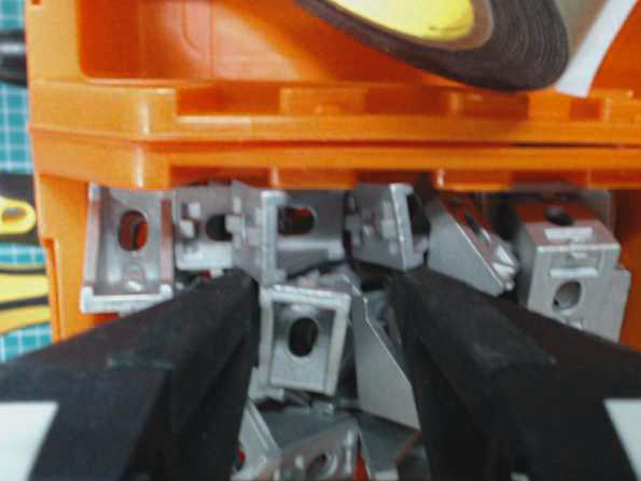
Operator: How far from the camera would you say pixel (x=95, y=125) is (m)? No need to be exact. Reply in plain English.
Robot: In camera coordinates, pixel (x=95, y=125) has a depth of 0.14 m.
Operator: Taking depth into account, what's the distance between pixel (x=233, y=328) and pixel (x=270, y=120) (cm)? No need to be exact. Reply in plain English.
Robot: The direct distance between pixel (x=233, y=328) and pixel (x=270, y=120) works out to 4 cm.
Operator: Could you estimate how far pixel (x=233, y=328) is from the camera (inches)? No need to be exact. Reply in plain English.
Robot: Looking through the camera, pixel (x=233, y=328) is about 5 in away.
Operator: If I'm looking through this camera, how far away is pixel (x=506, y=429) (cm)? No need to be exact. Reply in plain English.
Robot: From where the picture was taken, pixel (x=506, y=429) is about 8 cm away.
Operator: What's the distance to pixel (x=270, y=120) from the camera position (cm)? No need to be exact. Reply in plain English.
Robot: Pixel (x=270, y=120) has a depth from the camera of 13 cm.
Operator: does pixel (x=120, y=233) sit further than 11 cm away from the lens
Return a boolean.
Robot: true
